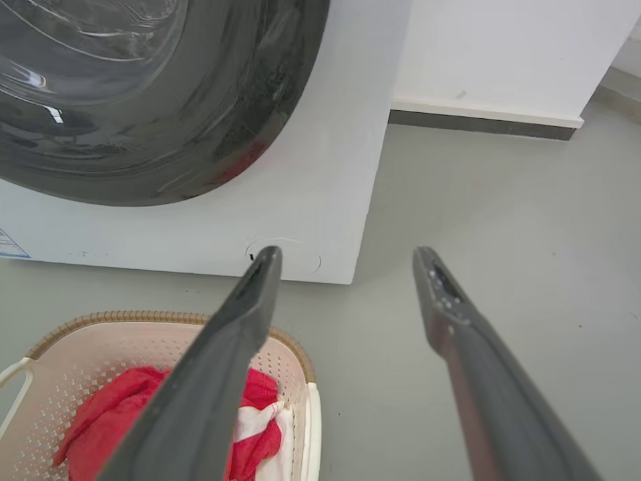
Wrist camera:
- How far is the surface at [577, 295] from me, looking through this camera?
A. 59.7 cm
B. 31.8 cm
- A. 59.7 cm
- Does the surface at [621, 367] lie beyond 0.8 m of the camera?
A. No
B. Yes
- A. No
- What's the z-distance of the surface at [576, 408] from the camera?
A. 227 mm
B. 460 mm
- B. 460 mm
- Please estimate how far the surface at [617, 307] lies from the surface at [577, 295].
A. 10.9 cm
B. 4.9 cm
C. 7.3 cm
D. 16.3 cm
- C. 7.3 cm
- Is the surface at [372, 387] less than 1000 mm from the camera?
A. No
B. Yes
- B. Yes
